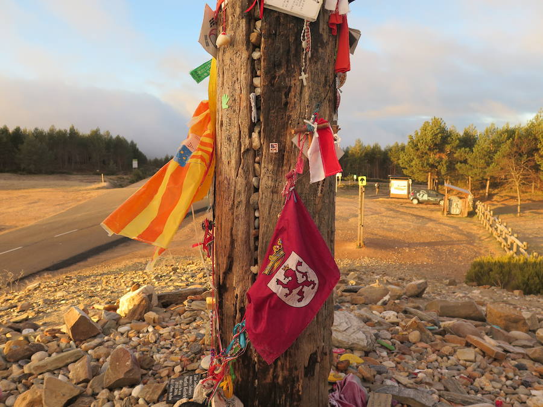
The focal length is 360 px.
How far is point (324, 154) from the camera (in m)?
2.19
